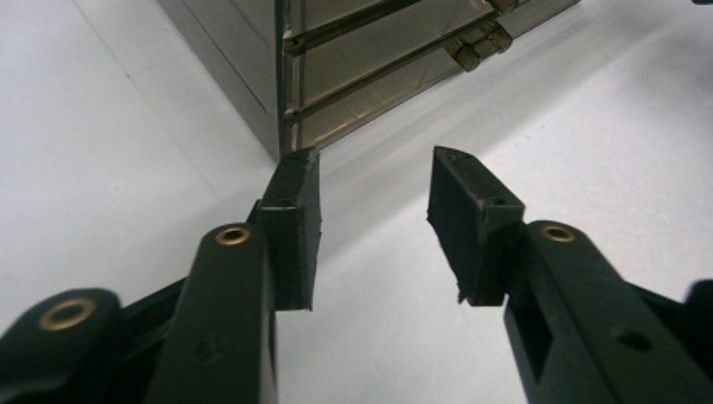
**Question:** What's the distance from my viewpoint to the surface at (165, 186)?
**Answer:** 5.9 in.

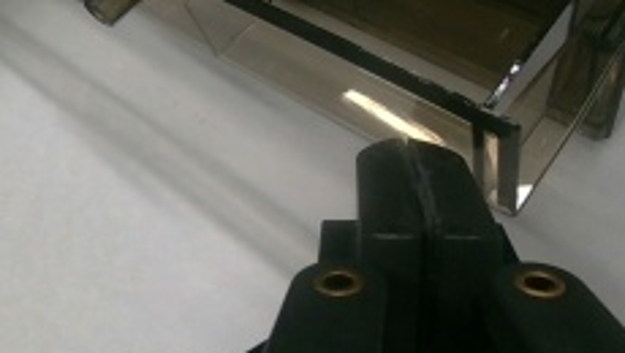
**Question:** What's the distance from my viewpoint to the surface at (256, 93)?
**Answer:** 7.2 in.

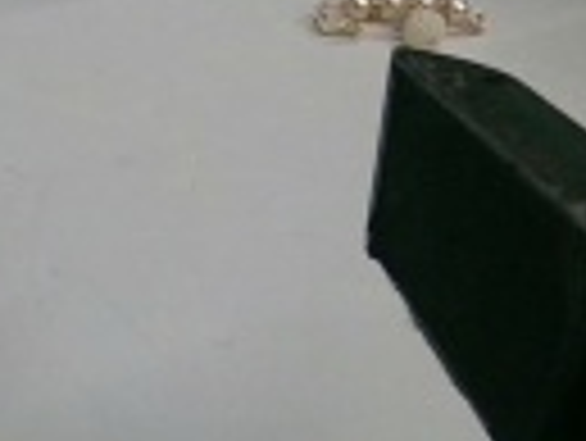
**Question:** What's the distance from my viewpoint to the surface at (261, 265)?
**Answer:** 8.8 in.

